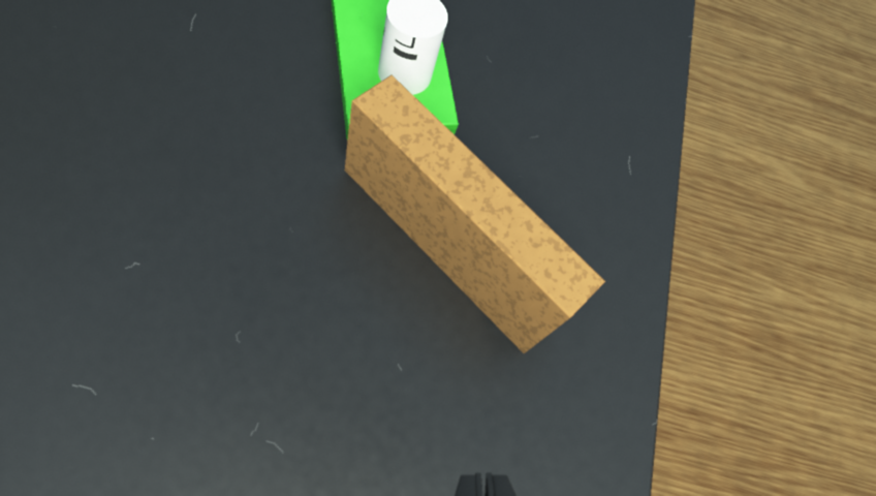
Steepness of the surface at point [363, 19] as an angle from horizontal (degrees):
0 deg
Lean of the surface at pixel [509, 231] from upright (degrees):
90 deg
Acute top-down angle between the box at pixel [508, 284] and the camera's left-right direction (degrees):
45 deg
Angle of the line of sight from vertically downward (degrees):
26 deg
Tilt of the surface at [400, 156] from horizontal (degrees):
89 deg
